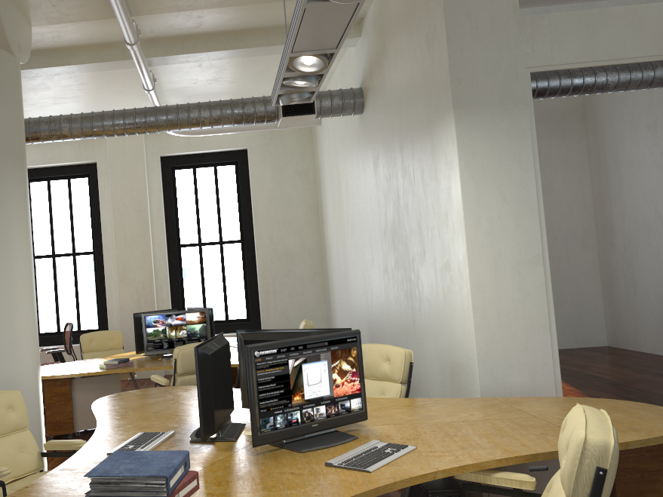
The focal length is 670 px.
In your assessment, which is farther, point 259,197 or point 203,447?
point 259,197

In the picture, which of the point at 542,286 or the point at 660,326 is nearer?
the point at 542,286

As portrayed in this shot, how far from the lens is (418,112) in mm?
6156

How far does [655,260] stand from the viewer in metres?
11.4

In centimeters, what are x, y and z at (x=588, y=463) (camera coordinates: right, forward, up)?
(86, 256, -74)

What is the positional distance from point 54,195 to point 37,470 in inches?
591

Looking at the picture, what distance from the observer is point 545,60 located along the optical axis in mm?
5450

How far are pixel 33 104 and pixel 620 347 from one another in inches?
405

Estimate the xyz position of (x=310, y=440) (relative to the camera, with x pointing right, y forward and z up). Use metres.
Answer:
(-0.11, 3.53, -1.00)

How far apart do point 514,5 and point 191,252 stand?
14.8 m

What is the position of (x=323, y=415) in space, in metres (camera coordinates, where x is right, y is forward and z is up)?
(-0.04, 3.63, -0.89)

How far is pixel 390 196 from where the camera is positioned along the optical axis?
23.9 feet

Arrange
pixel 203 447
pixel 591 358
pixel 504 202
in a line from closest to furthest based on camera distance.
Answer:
pixel 203 447
pixel 504 202
pixel 591 358

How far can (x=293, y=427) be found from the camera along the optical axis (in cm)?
348

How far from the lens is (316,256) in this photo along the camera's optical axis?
1210 cm

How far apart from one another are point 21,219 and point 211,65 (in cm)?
427

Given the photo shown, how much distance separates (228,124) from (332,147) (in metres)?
2.71

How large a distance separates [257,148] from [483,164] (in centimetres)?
718

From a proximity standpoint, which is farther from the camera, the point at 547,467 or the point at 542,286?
the point at 542,286

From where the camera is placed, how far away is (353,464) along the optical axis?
3.12 m

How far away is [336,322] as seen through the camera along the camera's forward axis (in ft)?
36.6

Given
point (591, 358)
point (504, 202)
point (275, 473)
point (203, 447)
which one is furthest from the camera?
point (591, 358)

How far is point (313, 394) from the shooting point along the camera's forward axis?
3595 mm
